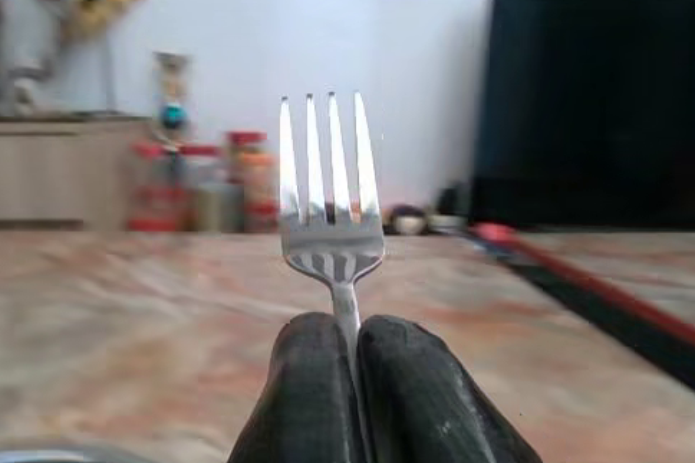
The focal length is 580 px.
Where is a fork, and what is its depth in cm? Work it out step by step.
Pixel: (336, 253)
Edge pixels: (282, 238), (381, 225)
Size in the image = √((381 − 282)² + (238 − 225)²) = 100 px
Real size ≈ 2.3 cm
Depth = focal length × real size / size in the image = 580 × 2.3 / 100 = 13.3 cm
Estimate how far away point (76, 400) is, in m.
0.390
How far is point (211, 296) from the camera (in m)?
0.607
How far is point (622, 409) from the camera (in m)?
0.388
